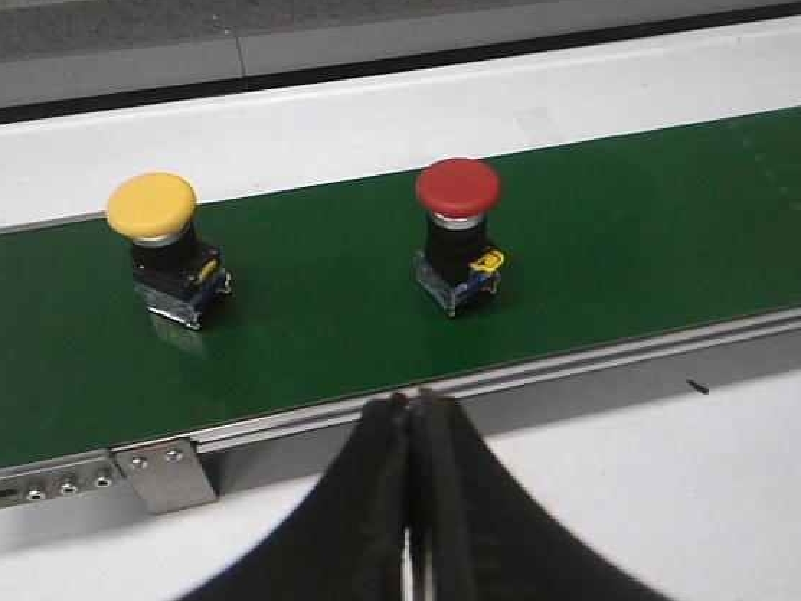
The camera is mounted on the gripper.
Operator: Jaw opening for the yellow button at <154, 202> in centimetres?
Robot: 4 cm
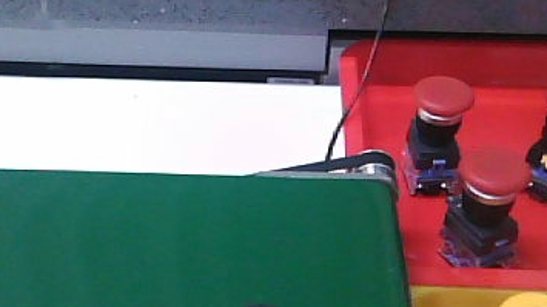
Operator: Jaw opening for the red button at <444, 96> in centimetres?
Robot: 4 cm
